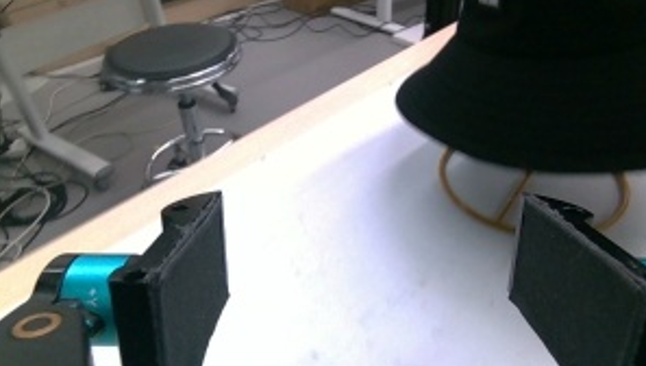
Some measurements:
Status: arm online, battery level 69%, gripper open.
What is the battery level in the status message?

The battery level is 69%.

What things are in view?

There is a black hat on a wire stand, a white tabletop, a round stool, some cables on the floor and the gripper's fingers.

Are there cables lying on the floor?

Yes, there are cables lying on the floor.

How far away does the surface at (316, 362) sit from the point where this was shot? I need it in millimetres. A rough figure will do. Digits only.

295

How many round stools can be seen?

One stool

